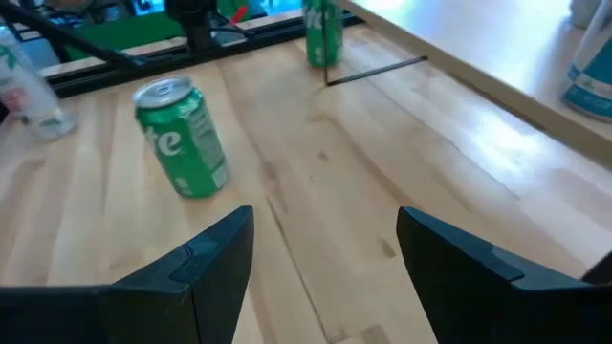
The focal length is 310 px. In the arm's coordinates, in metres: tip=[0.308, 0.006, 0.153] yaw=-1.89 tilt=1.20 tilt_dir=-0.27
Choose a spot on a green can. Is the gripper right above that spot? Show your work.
Green can: at (173, 116)
Where the gripper would land: below the picture
Offset right in the picture ≈ -0.132 m
Offset up in the picture ≈ 0.165 m
Picture right, in the arm's axes = (cos(yaw), sin(yaw)) = (cos(-1.89), sin(-1.89)) = (-0.314, -0.949)
Picture up, in the arm's axes = (-sin(yaw), cos(yaw)) = (0.949, -0.314)
Move = offset right · picture right + offset up · picture up = -0.132 · (-0.314, -0.949) + 0.165 · (0.949, -0.314) = (0.198, 0.073) m
Goal = tip + move = (0.308, 0.006) + (0.198, 0.073) = (0.506, 0.079) m
Length of the move = √(0.198² + 0.073²) = 0.211 m
Lined up (within 0.02 m)? 0.211 ≥ 0.02, so no
